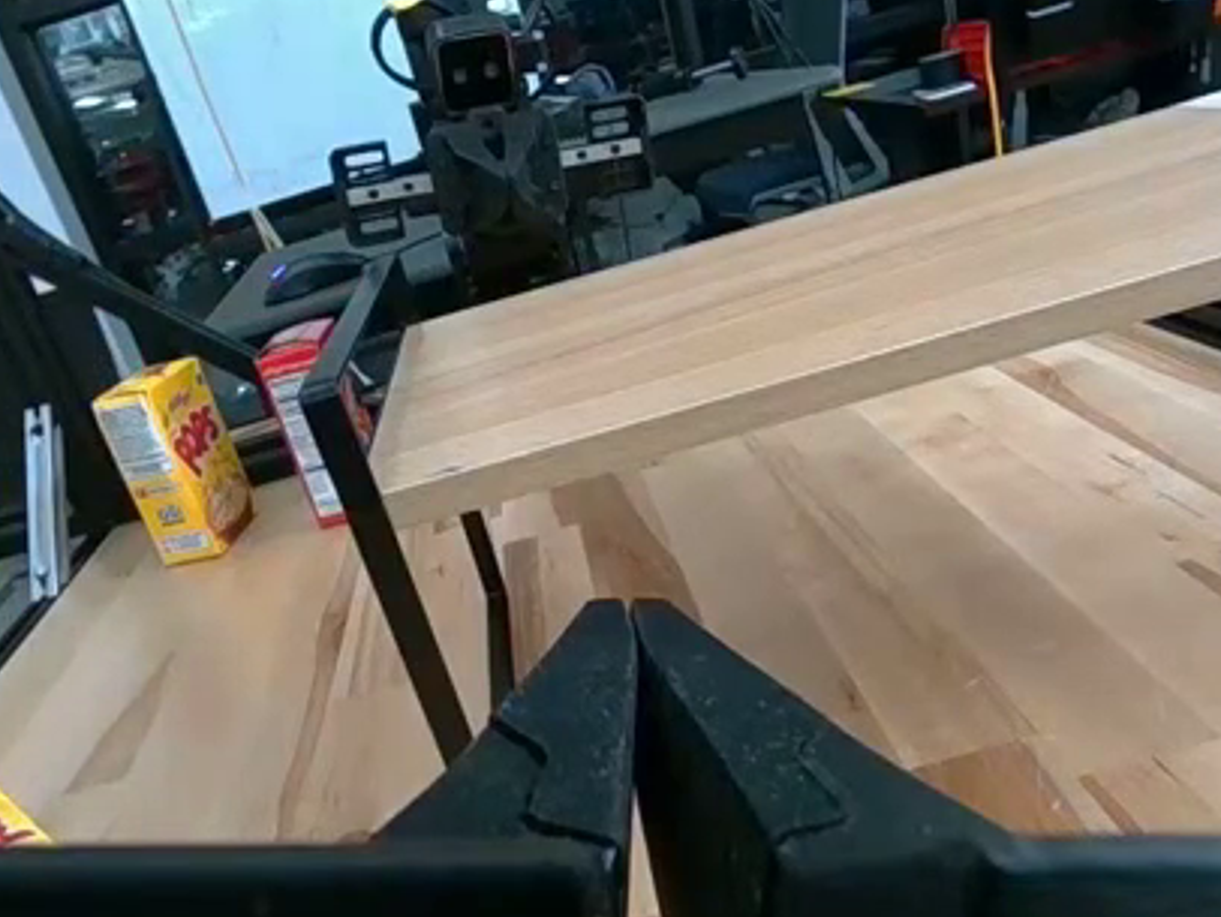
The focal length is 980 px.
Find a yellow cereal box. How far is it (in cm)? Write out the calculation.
Location: (160, 422)
Endpoints: (141, 374), (215, 555)
Apparent span = √((215 - 141)² + (555 - 374)²) = 196 px
Real span ≈ 12.9 cm
Distance from the camera = focal length · real span / apparent span = 980 · 12.9 / 196 = 64.5 cm
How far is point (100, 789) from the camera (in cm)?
44.1
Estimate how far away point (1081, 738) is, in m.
0.313
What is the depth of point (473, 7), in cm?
60.5
